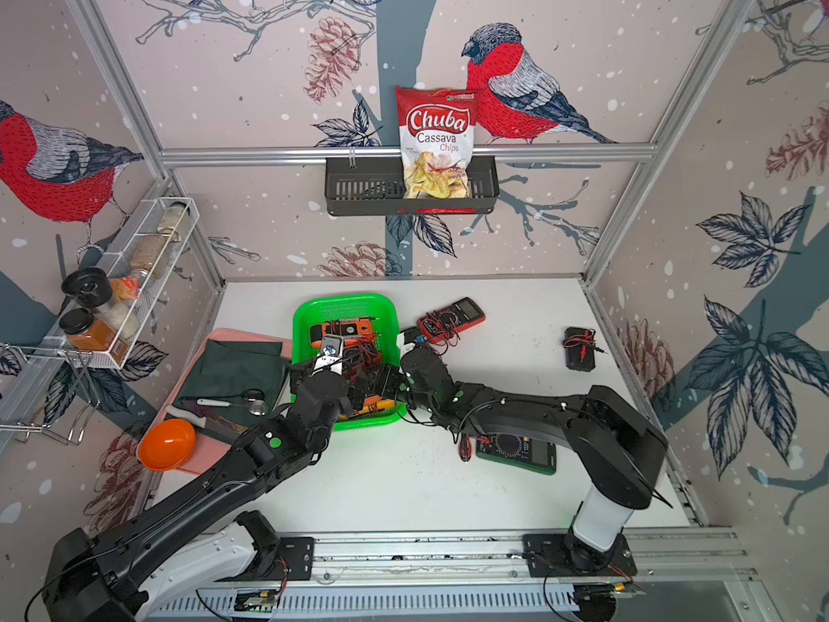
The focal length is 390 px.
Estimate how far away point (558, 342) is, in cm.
106.9
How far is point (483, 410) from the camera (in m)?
0.611
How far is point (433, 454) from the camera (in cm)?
87.8
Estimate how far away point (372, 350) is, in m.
0.984
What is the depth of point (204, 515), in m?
0.465
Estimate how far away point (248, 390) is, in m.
0.984
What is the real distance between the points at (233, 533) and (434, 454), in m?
0.435
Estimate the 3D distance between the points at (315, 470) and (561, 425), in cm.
55.8
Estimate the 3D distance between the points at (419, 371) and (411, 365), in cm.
2.3
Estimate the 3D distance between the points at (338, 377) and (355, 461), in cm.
38.3
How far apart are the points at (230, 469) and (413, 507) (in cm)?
45.8
